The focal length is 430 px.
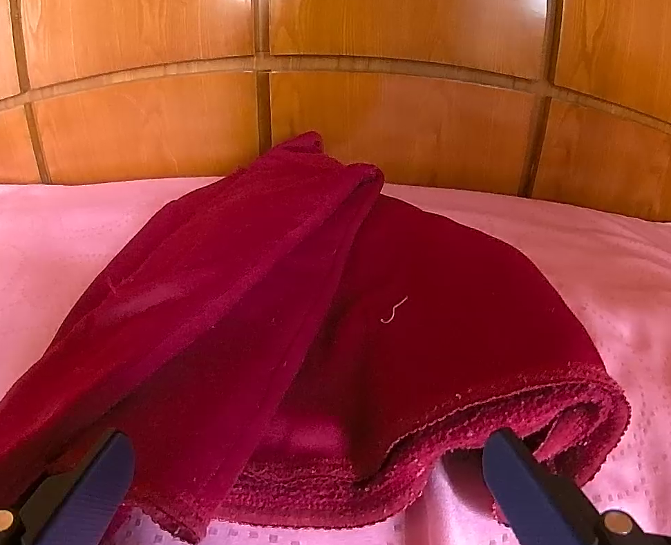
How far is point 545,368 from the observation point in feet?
0.440

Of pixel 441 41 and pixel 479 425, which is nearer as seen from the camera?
pixel 479 425

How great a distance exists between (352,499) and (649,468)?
19.8cm

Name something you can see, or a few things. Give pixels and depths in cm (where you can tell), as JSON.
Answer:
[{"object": "dark red cloth", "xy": [307, 336]}, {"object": "glossy wooden panelled wall", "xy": [307, 25], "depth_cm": 39.1}]

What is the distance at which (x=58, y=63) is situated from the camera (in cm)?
38.9

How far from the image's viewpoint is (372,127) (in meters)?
0.464

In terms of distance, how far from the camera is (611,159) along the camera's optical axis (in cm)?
47.6

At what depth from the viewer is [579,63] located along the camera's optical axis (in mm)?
403

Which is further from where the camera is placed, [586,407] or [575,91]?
[575,91]

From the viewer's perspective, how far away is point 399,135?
469 millimetres

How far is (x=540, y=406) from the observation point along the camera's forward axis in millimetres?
133

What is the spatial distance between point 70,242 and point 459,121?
44.8 centimetres

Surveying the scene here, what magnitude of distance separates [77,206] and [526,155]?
1.816 feet

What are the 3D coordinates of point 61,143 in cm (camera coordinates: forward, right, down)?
(45.6, -35.0, -17.8)

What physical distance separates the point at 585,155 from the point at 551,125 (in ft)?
0.228

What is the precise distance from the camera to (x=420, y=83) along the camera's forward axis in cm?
43.2

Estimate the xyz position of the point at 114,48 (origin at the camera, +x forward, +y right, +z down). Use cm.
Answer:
(38.9, -24.2, -26.1)

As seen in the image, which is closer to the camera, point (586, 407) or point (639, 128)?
point (586, 407)
